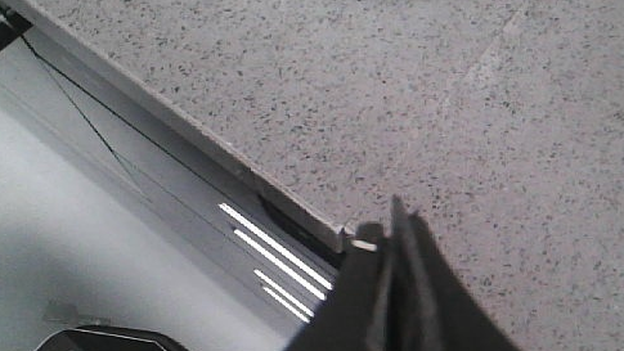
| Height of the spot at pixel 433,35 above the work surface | 0 centimeters. |
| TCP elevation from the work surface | 19 centimeters. |
